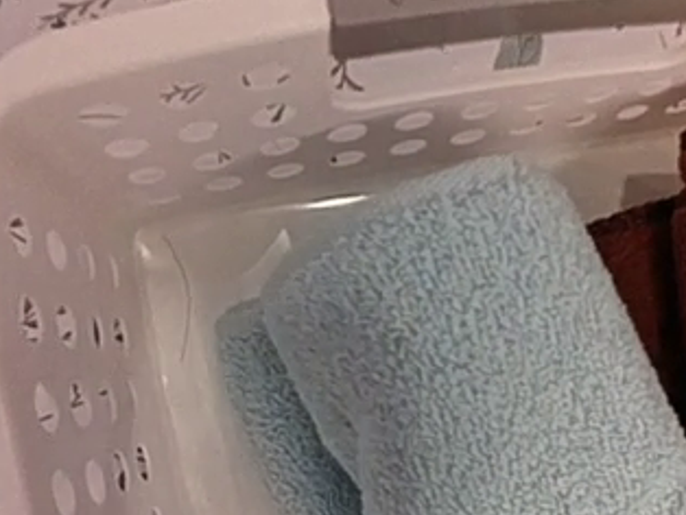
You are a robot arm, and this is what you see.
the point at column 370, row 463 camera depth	13.1 cm
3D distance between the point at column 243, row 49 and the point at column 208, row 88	1.3 cm
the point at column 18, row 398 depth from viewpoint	11.2 cm
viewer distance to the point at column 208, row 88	12.8 cm
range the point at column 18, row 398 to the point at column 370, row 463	6.2 cm
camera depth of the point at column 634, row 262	17.0 cm
